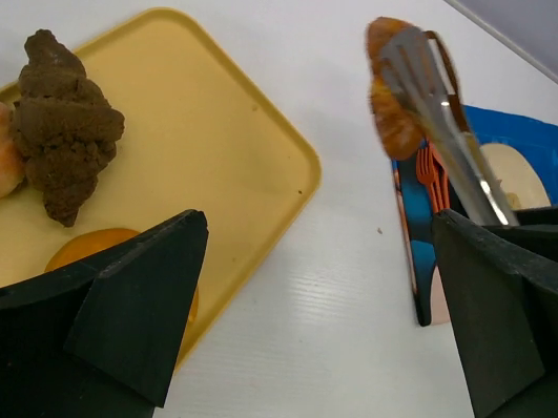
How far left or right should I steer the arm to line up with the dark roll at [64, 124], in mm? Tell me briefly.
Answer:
Estimate: 156 mm left.
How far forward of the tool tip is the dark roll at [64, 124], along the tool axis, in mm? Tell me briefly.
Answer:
Roughly 95 mm ahead of the tips.
